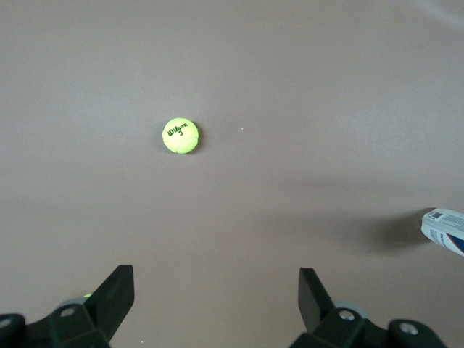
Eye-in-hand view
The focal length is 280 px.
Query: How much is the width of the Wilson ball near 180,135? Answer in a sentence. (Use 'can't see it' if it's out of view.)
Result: Edge to edge, the Wilson ball near 180,135 spans 6.9 cm.
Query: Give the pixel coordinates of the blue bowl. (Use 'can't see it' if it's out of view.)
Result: can't see it
